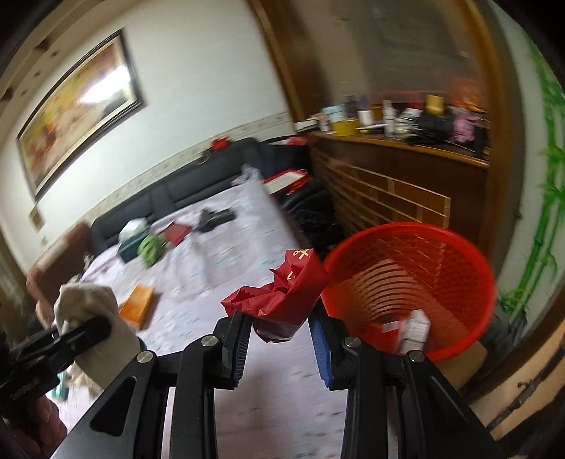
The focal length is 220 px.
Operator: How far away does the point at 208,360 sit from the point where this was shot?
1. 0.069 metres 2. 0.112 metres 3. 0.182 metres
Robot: 1
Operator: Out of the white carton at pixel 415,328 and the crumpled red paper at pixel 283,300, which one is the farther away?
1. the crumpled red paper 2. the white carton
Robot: 2
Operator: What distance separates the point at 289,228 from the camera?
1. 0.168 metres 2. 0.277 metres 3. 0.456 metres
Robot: 3
